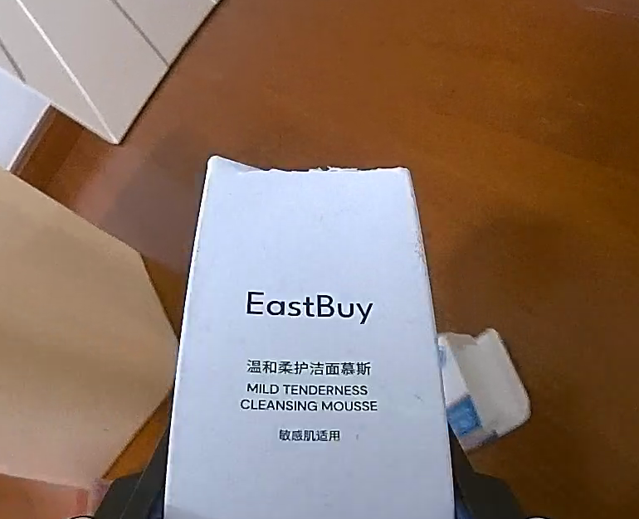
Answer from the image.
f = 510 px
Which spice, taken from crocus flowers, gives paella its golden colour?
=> Saffron
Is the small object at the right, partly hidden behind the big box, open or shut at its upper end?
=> Open
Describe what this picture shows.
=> A white EastBuy cleansing mousse box is held up close above a brown wooden-looking surface, with a small white and blue box behind it and pale panels at the left.
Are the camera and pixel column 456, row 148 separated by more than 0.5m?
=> no
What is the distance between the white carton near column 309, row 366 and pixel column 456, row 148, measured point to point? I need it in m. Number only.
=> 0.234
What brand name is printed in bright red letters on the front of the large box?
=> The letters are black; they read EastBuy
